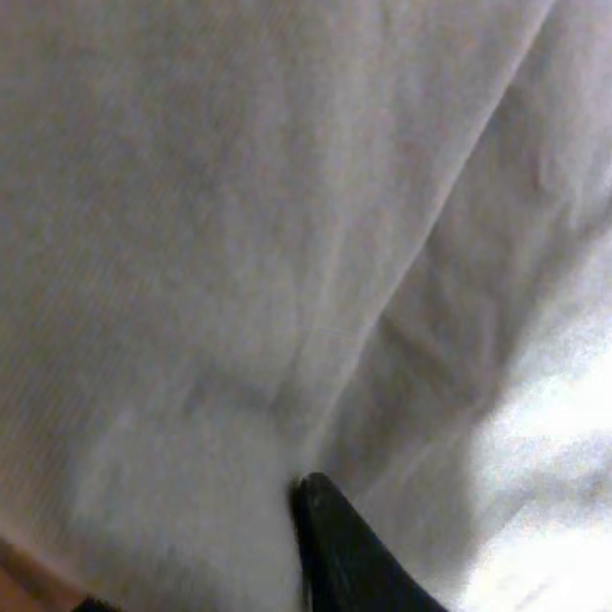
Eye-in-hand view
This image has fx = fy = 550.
[request] how far is the grey fabric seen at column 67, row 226 off the gripper centerline, left or right? Measure in centimetres. A rough figure will do. Answer in a sentence.
[reply] The left-right offset of the grey fabric with respect to the end effector is 3 cm left.
